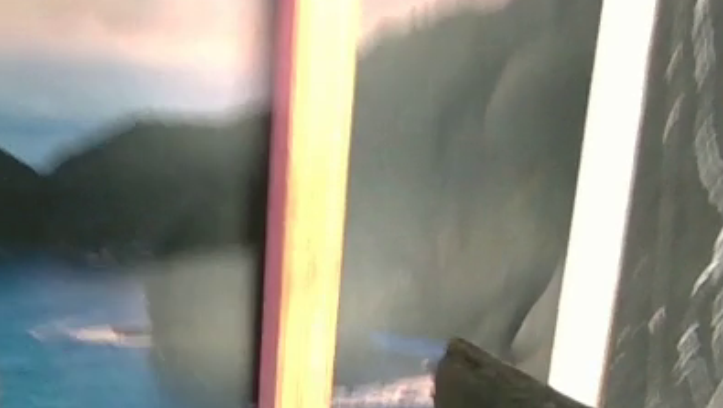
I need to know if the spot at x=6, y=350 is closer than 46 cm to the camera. yes
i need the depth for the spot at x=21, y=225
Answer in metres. Somewhere near 0.20 m.
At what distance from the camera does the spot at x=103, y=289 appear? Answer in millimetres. About 208 mm from the camera.
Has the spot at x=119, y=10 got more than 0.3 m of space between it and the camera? no
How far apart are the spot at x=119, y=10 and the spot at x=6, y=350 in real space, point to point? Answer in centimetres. About 10 cm apart.
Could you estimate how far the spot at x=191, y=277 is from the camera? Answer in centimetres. About 22 cm from the camera.
